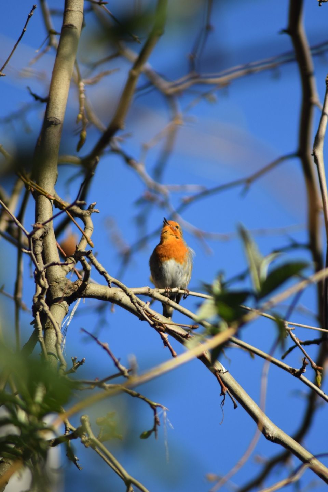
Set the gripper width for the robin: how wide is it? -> Roughly 2.2 inches.
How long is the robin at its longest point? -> Roughly 5.1 inches.
